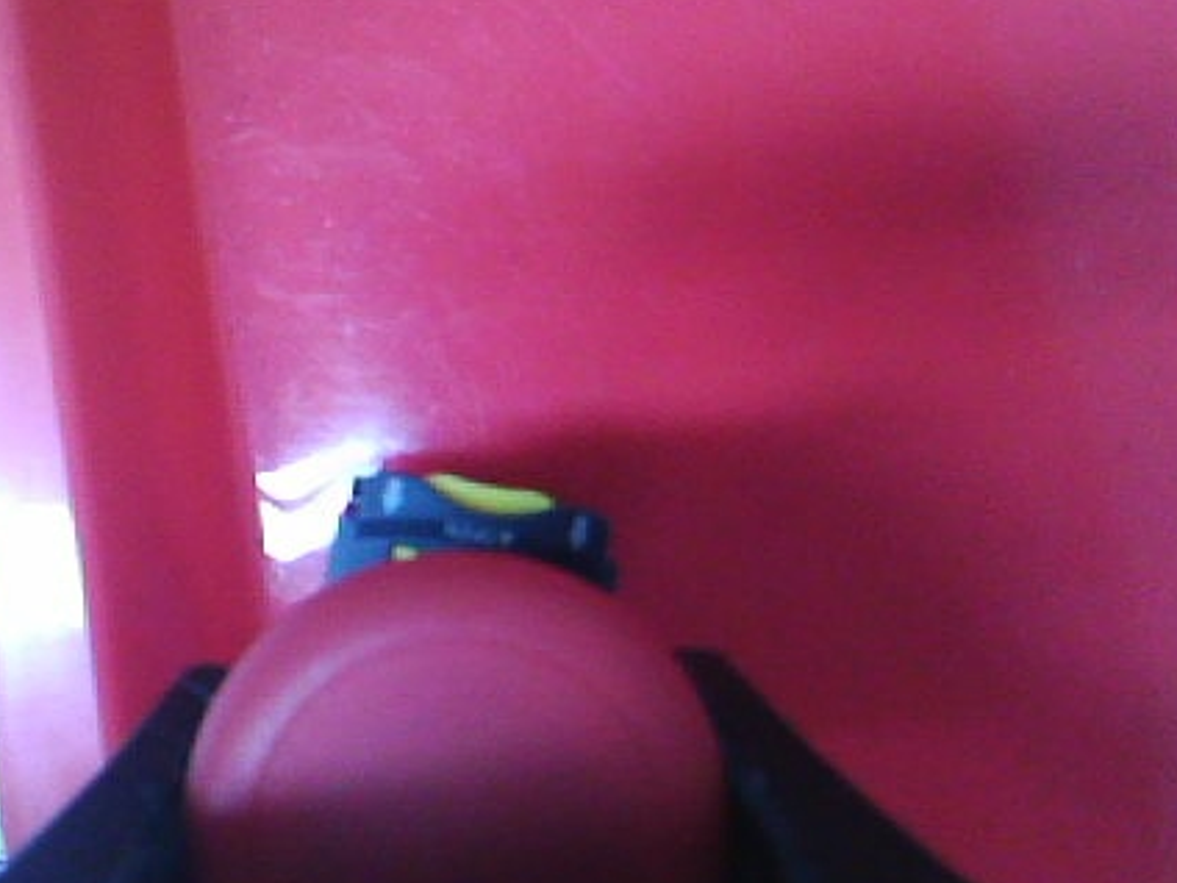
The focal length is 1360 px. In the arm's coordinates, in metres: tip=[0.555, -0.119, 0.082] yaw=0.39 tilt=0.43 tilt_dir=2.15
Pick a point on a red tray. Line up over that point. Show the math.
Red tray: at (806, 165)
Spot straight below the gripper: (478, 770)
Error right in the picture: about 0.039 m
Error up in the picture: about 0.063 m
Picture right, in the arm's axes = (cos(yaw), sin(yaw)) = (cos(0.39), sin(0.39)) = (0.925, 0.380)
Picture up, in the arm's axes = (-sin(yaw), cos(yaw)) = (-0.380, 0.925)
Move = error right * picture right + error up * picture up = 0.039 * (0.925, 0.380) + 0.063 * (-0.380, 0.925) = (0.012, 0.073) m
Goal = tip + move = (0.555, -0.119) + (0.012, 0.073) = (0.567, -0.046) m
Distance to move = sqrt(0.012^2 + 0.073^2) = 0.074 m
Lined up already (within 0.02 m)? 0.074 >= 0.02, so no
